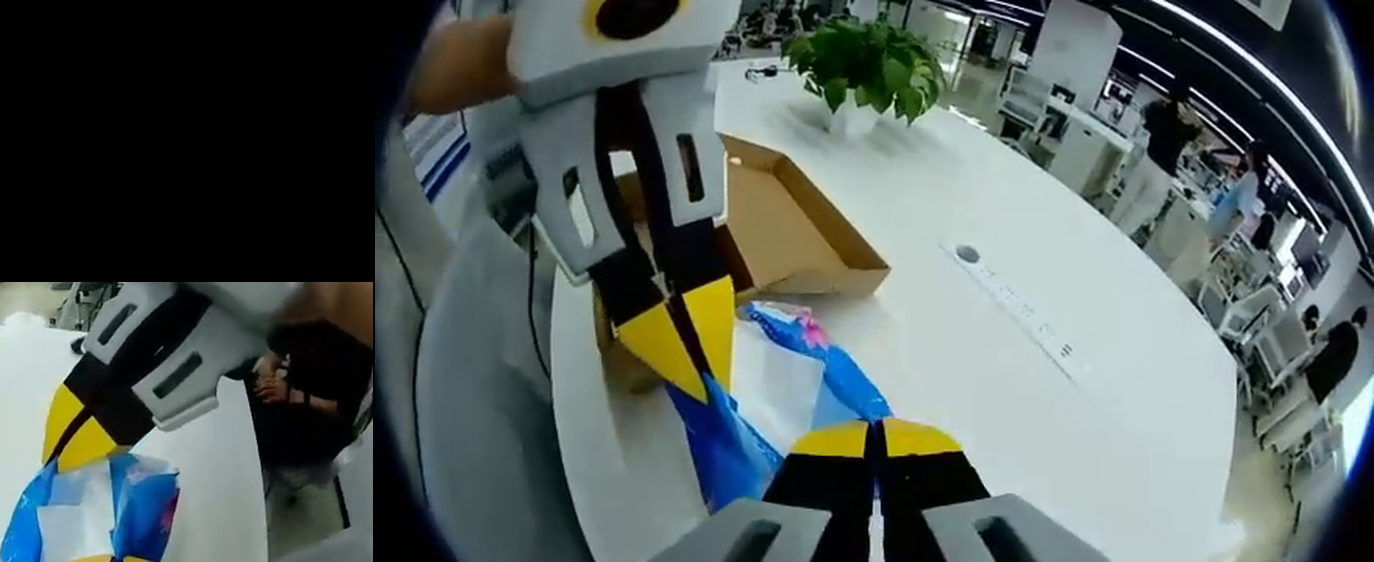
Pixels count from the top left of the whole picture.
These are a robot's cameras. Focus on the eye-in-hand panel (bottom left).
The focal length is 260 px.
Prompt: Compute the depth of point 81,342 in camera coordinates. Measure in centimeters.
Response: 54.1 cm.

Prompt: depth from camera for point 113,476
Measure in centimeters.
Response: 13.1 cm.

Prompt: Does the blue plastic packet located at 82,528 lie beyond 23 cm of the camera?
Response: No.

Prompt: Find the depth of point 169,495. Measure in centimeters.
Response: 14.1 cm.

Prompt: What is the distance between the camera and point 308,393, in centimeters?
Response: 85.0 cm.

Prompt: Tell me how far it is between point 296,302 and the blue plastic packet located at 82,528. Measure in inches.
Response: 5.5 in.

